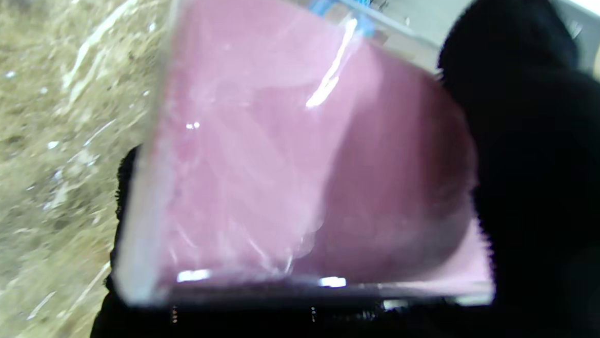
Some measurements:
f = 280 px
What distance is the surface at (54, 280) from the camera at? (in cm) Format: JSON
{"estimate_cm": 22.3}
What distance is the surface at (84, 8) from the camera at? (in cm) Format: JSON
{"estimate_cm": 12.1}
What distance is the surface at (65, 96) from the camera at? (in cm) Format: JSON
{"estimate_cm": 13.9}
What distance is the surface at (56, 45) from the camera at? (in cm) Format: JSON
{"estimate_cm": 12.1}
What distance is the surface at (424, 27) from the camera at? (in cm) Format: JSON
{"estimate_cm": 80.1}
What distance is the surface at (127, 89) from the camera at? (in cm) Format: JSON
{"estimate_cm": 17.2}
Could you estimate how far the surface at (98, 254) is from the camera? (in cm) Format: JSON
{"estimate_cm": 25.9}
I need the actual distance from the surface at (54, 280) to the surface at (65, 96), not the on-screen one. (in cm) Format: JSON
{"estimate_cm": 17.8}
